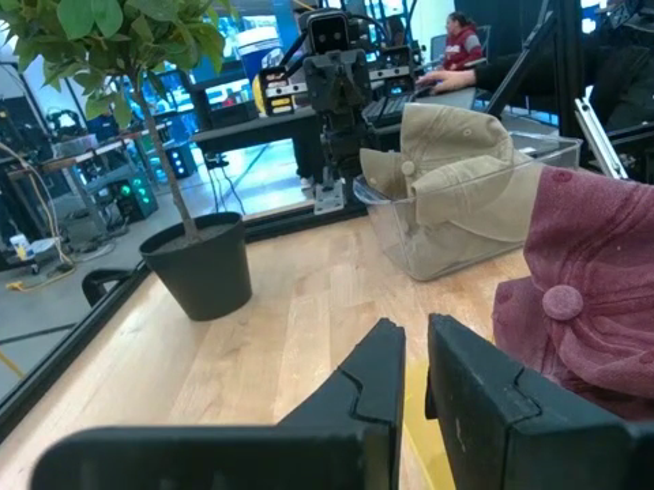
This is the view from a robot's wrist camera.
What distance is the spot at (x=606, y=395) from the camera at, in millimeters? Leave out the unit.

167

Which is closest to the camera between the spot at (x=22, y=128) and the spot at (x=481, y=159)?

spot at (x=481, y=159)

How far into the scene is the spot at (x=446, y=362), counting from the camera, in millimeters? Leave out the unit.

84

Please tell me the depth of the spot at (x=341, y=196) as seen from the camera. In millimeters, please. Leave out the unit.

806

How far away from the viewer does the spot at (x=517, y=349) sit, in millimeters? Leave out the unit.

223

